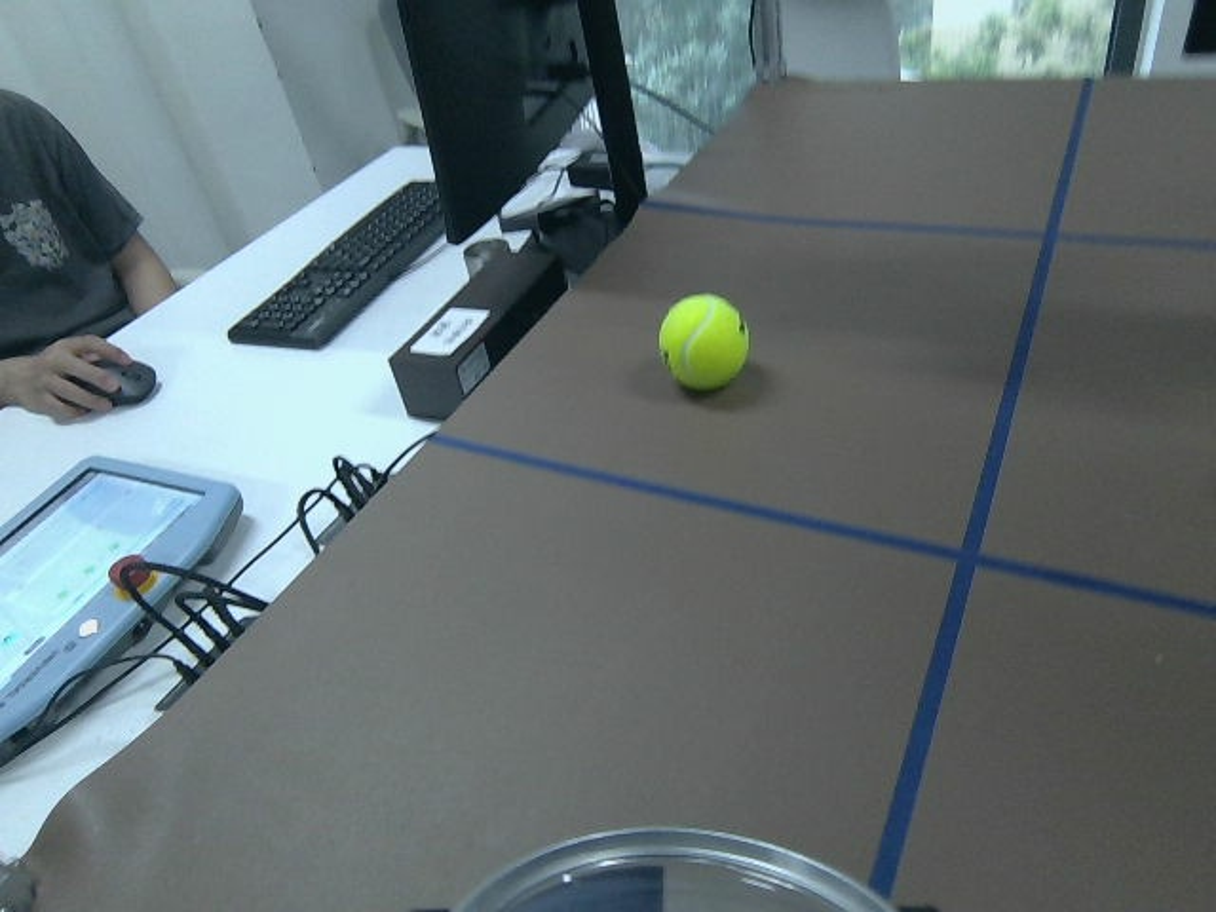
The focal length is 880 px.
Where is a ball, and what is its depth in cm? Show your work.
Pixel: (703, 333)
Edge pixels: (703, 293), (703, 390)
Size in the image = 390 - 293 = 97 px
Real size: about 7.2 cm
Depth = focal length * real size / size in the image = 880 * 7.2 / 97 = 65.3 cm
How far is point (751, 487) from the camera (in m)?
0.59
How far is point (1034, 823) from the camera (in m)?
0.39
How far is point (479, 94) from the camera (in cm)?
86.8
